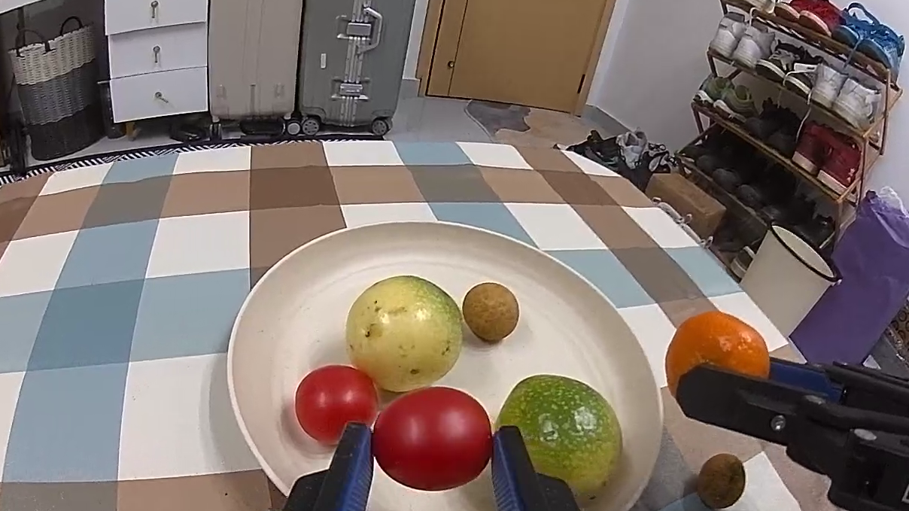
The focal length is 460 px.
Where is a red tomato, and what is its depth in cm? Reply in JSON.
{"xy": [433, 438], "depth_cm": 11.4}
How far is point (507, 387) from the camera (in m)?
0.22
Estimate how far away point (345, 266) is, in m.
0.25
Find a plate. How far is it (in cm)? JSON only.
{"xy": [287, 333], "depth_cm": 21.3}
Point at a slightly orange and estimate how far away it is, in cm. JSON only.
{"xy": [722, 339], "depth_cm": 13.8}
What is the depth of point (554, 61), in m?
2.01
